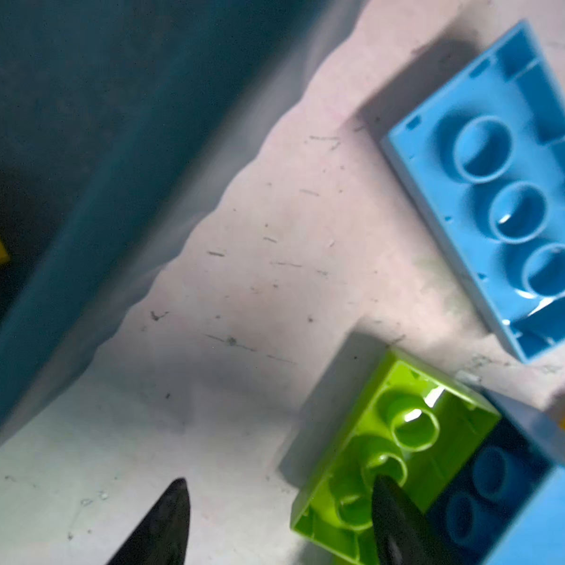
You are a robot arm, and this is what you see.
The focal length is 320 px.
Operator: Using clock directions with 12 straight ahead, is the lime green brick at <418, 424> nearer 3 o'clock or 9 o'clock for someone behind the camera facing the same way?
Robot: 3 o'clock
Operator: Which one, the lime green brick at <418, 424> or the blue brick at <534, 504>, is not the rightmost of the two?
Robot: the lime green brick
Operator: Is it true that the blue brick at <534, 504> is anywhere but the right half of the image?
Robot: no
